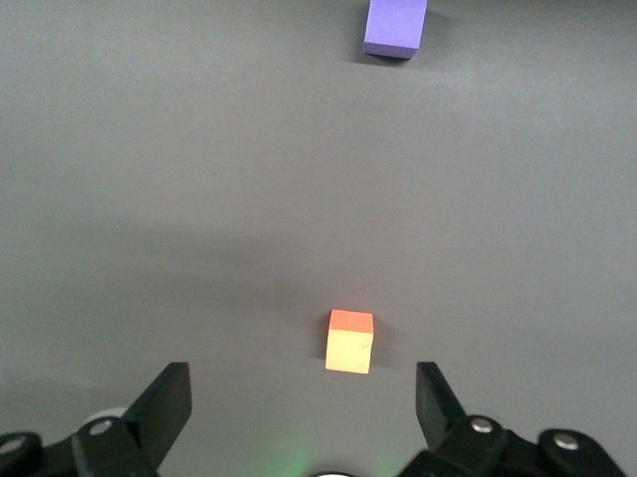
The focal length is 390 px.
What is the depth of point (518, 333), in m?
0.557
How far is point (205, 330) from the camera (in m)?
0.598
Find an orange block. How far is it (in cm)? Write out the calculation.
Pixel: (350, 337)
Edge pixels: (346, 370), (353, 312)
Size in pixels = sqrt((353 - 346)^2 + (370 - 312)^2) = 58 px
Actual size: about 8.1 cm
Distance = focal length * actual size / size in pixels = 390 * 8.1 / 58 = 54.5 cm
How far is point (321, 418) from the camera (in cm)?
62.0
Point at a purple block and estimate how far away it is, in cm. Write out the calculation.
Pixel: (394, 20)
Edge pixels: (367, 22), (422, 30)
Size in pixels = sqrt((422 - 367)^2 + (30 - 22)^2) = 56 px
Actual size: about 6.0 cm
Distance = focal length * actual size / size in pixels = 390 * 6.0 / 56 = 41.8 cm
